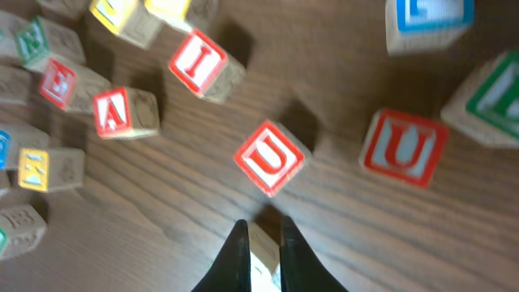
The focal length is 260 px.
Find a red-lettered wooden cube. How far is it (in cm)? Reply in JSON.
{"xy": [406, 138], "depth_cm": 12.1}
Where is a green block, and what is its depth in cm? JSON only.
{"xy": [492, 105], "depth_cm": 11.1}
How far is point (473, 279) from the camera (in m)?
0.139
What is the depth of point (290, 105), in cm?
16.8
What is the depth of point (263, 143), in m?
0.143
